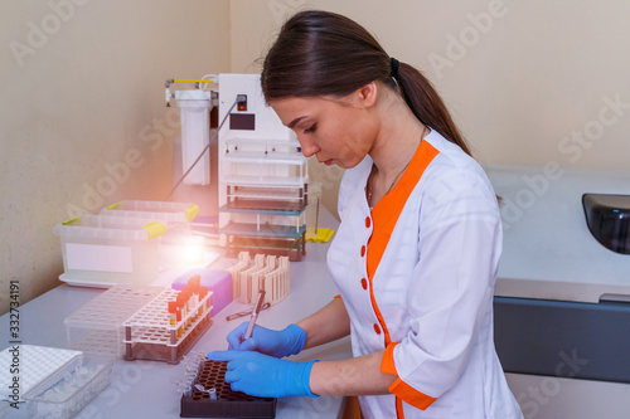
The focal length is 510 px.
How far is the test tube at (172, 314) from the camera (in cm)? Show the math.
Opposite edges: (172, 300), (172, 325)
Actual span ≈ 4.6 cm
Span in the image = 325 − 300 = 25 px
Depth = focal length × actual span / span in the image = 510 × 4.6 / 25 = 93.8 cm
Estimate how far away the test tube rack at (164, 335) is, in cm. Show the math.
Opposite edges: (122, 325), (211, 324)
Actual span ≈ 16.8 cm
Span in the image = √((211 − 122)² + (325 − 324)²) = 89 px
Depth = focal length × actual span / span in the image = 510 × 16.8 / 89 = 96.3 cm
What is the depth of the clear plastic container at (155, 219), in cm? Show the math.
Opposite edges: (99, 213), (197, 216)
Actual span ≈ 28.8 cm
Span in the image = √((197 − 99)² + (216 − 213)²) = 98 px
Depth = focal length × actual span / span in the image = 510 × 28.8 / 98 = 149.9 cm
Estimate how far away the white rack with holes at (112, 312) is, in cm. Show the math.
Opposite edges: (67, 346), (165, 288)
Actual span ≈ 22.3 cm
Span in the image = √((165 − 67)² + (346 − 288)²) = 114 px
Depth = focal length × actual span / span in the image = 510 × 22.3 / 114 = 99.8 cm
